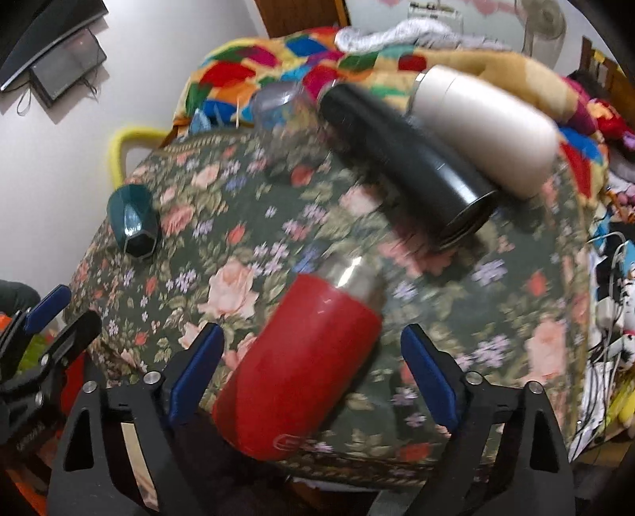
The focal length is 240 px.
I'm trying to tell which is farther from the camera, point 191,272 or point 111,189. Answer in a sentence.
Point 111,189 is the more distant one.
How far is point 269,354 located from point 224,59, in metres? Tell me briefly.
Roughly 0.864 metres in a straight line.
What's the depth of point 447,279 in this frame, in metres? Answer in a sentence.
It's 0.161 metres away.
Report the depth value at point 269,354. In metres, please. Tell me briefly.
Around 0.118 metres.
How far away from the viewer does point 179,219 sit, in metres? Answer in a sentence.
That's 0.275 metres.
